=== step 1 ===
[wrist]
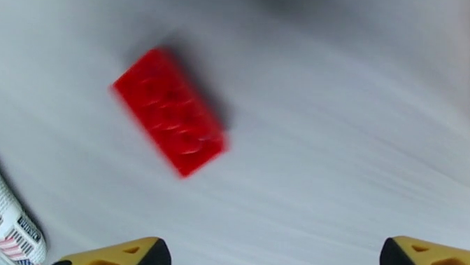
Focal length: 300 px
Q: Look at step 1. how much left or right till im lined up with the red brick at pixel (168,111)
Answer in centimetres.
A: left by 5.1
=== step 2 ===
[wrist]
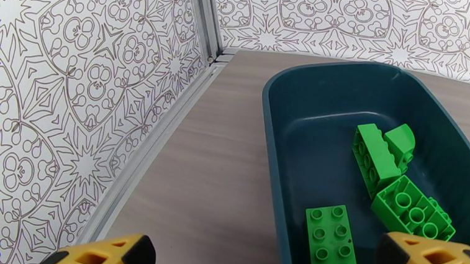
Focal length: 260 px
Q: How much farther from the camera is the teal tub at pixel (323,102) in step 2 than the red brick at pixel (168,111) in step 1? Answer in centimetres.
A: 14.1
